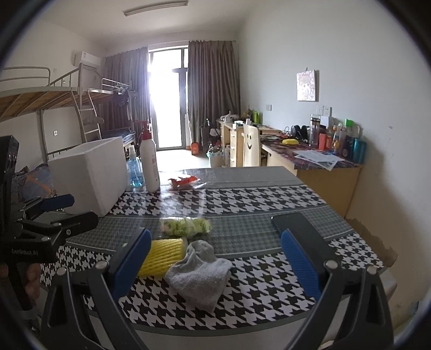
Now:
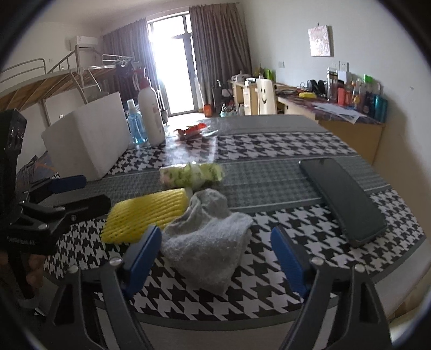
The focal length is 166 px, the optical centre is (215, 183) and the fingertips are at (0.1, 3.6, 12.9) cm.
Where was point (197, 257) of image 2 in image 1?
[195, 288]
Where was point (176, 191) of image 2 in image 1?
[176, 240]
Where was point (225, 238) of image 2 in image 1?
[213, 276]
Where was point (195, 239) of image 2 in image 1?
[193, 276]
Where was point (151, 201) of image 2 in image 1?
[156, 246]
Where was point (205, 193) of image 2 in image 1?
[198, 243]
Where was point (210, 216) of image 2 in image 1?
[202, 260]
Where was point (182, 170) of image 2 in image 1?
[179, 223]
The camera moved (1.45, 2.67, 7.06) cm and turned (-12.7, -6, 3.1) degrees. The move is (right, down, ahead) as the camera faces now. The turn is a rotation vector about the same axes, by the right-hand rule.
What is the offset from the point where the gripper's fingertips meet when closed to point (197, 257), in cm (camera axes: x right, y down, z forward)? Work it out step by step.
Same point in image 1: (195, 288)
Lens distortion: too large to triangulate
Depth ~ 11.5 cm
Right of the camera ~ -1.4 cm
Down from the camera ~ 5.6 cm
Offset = (right, down, depth) - fingertips = (-1.4, 5.6, 11.5) - (0.1, 3.6, 12.9) = (-1.5, 2.0, -1.4) cm
Between the fingers? maybe
